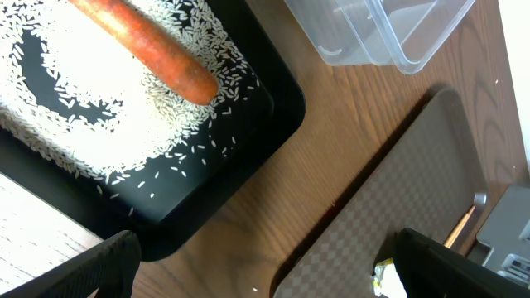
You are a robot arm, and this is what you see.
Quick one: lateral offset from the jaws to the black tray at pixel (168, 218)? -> 0.085 m to the left
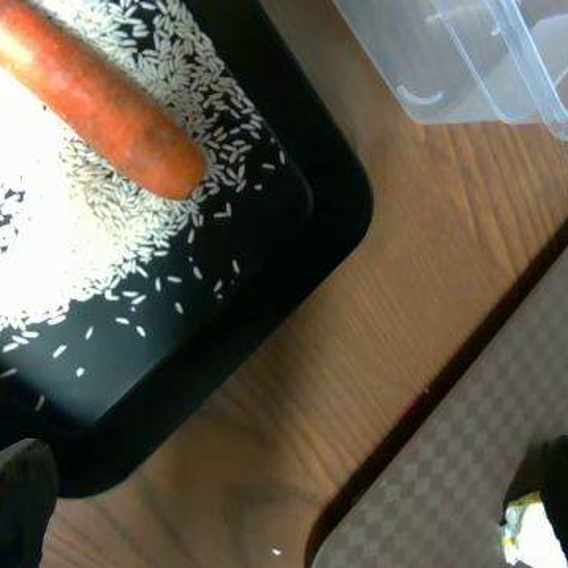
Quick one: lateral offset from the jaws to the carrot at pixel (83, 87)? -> 0.077 m to the left
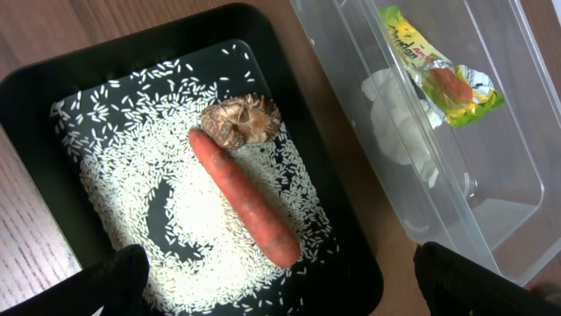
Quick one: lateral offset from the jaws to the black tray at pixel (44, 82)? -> 0.159 m to the left
